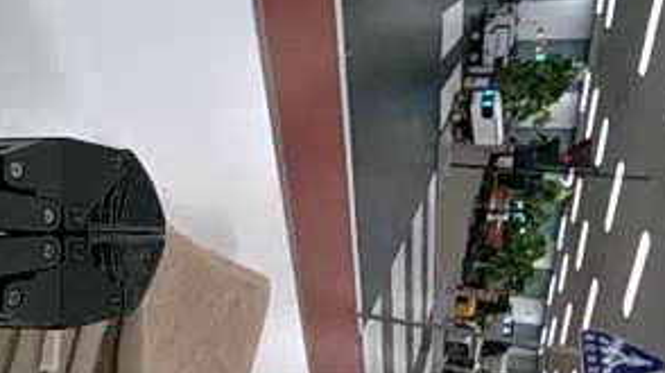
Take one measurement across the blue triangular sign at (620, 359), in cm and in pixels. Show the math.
Actual size ≈ 45.6 cm
Edge pixels: (582, 359), (661, 359)
Apparent size = 661 - 582 = 79 px
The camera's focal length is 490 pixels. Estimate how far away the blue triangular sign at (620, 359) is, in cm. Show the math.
Depth = focal length · actual size / apparent size = 490 · 45.6 / 79 = 282.8 cm
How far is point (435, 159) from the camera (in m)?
6.45
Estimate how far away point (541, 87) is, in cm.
836.1
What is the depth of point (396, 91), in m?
4.25
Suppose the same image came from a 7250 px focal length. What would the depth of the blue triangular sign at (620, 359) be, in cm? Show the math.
Depth = focal length · actual size / apparent size = 7250 · 45.6 / 79 = 4184.8 cm
